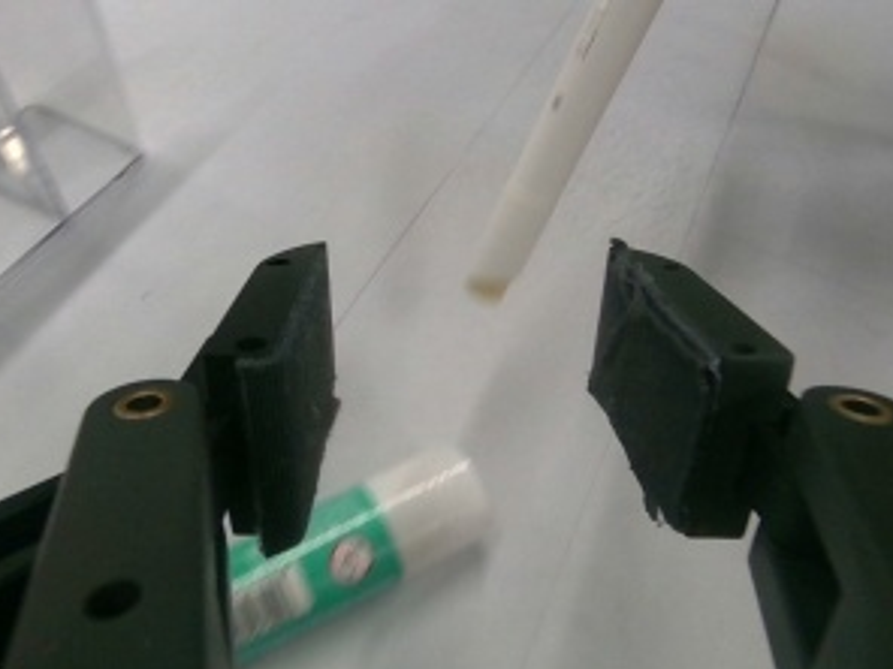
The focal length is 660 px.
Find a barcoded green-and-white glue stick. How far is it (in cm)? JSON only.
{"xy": [405, 519], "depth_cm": 15.3}
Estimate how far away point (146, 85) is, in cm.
26.9
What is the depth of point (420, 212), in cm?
24.3
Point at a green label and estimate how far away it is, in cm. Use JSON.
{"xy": [291, 589], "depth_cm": 14.3}
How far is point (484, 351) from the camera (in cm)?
21.1
